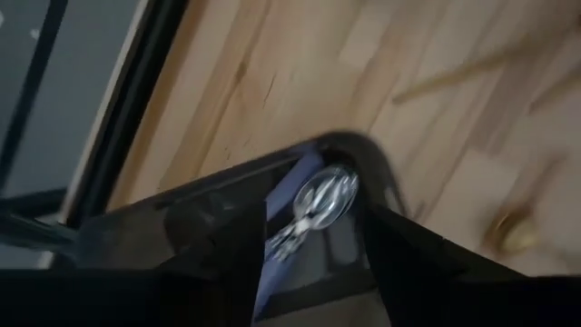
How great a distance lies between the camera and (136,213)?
0.839ft

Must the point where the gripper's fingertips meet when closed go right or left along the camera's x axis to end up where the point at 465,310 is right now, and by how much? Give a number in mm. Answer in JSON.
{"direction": "right", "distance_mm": 22}

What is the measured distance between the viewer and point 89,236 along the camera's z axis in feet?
0.824

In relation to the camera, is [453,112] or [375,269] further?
[453,112]

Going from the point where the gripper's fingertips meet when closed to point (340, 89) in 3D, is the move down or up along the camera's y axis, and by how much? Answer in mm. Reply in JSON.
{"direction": "up", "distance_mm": 79}

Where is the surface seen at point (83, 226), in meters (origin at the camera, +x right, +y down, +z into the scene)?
(-0.179, 0.051, 0.249)

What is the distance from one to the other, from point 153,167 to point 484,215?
27.1cm

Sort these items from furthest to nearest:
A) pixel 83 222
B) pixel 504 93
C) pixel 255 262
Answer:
pixel 83 222 > pixel 504 93 > pixel 255 262

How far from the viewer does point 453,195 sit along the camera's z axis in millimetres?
226

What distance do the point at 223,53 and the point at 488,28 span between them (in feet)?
0.663

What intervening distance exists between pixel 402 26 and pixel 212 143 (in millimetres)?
175

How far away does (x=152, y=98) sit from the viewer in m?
0.249

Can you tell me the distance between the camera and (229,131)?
0.243 meters

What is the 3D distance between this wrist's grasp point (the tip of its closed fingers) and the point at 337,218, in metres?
0.120

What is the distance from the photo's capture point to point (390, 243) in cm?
8.2

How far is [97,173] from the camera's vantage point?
24.5 centimetres

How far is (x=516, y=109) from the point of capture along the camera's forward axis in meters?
0.215

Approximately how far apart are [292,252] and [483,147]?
6.59 inches

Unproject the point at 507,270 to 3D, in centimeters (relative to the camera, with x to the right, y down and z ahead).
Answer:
(4.5, 2.2, 6.1)

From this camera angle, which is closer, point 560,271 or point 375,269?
point 375,269

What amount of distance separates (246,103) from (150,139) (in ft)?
0.296

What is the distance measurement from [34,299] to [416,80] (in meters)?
0.240

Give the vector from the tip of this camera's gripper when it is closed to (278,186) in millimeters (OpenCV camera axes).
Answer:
(-21, -3, 124)

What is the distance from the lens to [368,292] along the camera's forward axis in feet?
0.784

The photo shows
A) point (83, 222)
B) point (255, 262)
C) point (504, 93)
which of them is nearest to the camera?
point (255, 262)

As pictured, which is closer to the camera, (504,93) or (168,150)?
(504,93)

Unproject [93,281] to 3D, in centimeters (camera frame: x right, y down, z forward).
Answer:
(-2.3, 1.3, 3.4)
